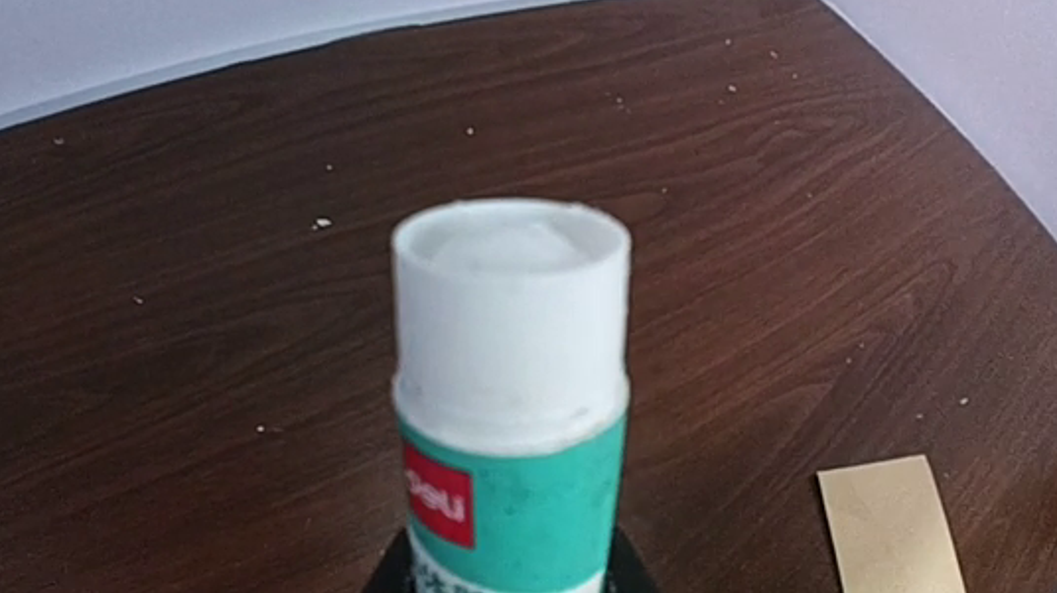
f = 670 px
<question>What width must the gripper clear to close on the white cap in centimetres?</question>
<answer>2.2 cm</answer>
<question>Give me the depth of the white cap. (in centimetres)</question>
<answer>5.6 cm</answer>
